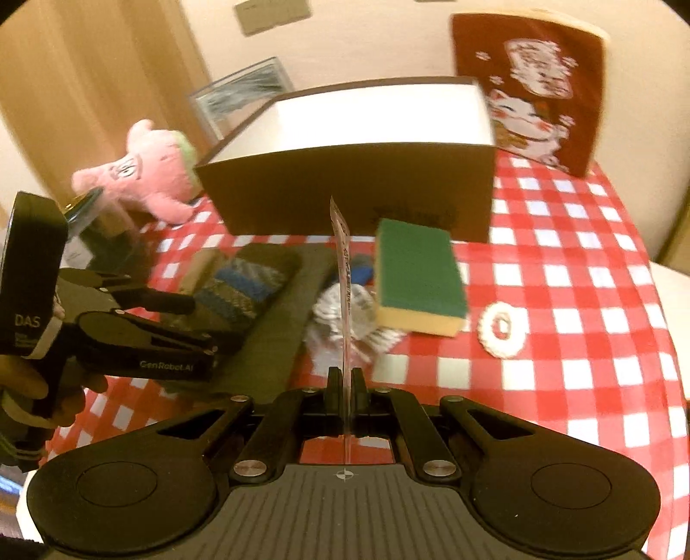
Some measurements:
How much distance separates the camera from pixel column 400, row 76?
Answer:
559 mm.
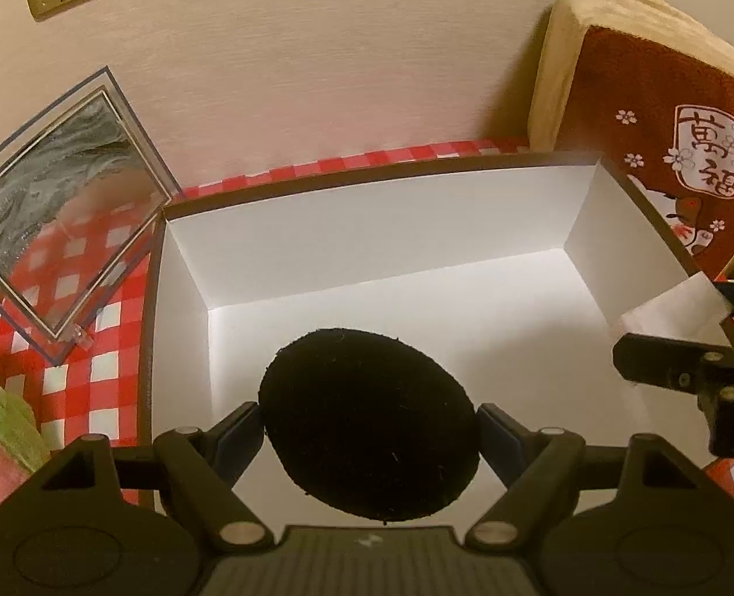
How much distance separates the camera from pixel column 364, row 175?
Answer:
283 mm.
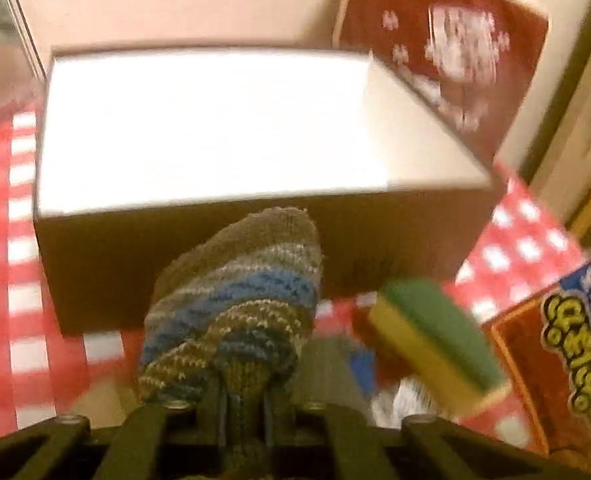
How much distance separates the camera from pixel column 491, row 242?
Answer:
505 mm.
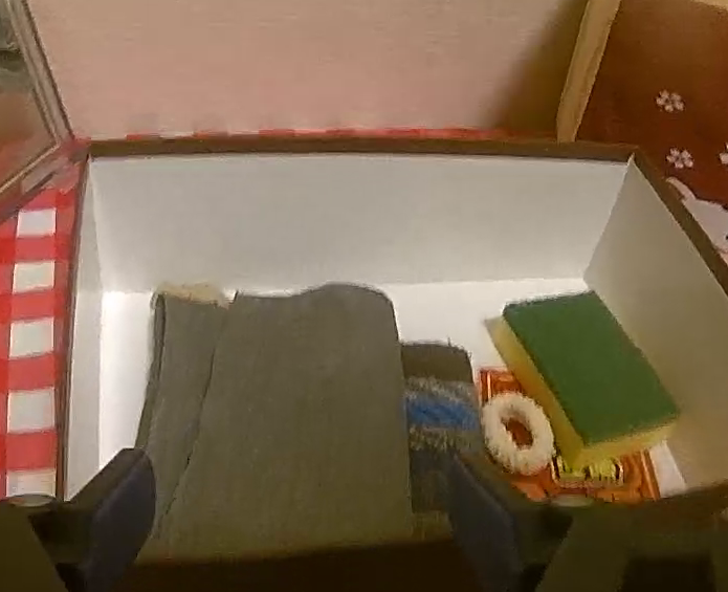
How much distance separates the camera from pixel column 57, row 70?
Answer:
559 mm.
